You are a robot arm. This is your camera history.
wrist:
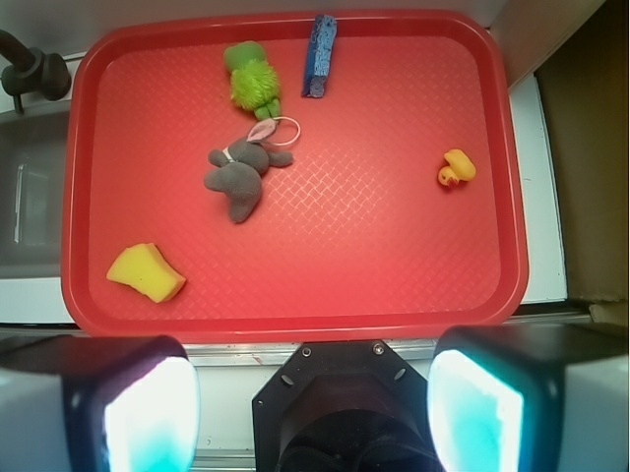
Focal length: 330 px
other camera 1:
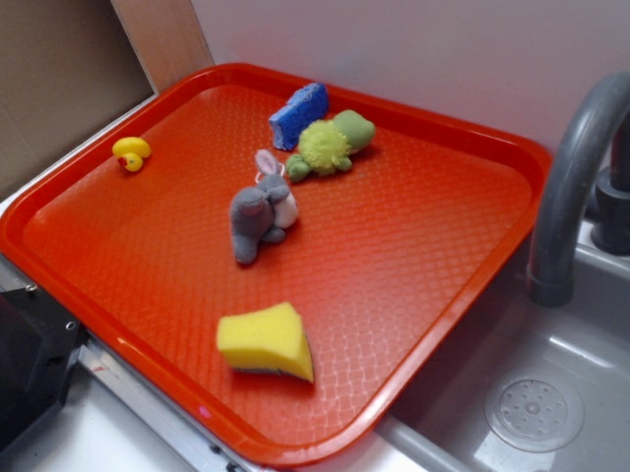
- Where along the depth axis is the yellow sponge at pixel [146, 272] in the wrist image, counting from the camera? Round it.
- The yellow sponge at pixel [146, 272] in the wrist image sits about 0.27 m away.
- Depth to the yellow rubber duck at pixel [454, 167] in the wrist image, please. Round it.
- Roughly 0.29 m from the viewpoint.
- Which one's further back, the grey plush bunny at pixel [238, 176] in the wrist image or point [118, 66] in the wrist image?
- Point [118, 66] in the wrist image is the more distant one.
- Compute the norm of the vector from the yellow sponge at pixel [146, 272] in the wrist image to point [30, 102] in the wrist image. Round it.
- Estimated: 0.25 m.
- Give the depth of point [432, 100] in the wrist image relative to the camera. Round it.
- The depth is 0.31 m.
